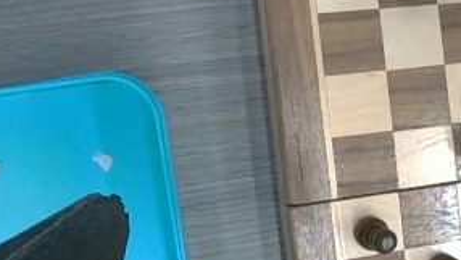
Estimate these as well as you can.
The dark brown pawn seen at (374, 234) remains still. In the picture, must the board square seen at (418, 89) travel down or up to get to it?
=> down
I'm curious, is the board square narrower than 40 millimeters? Yes or no?
=> yes
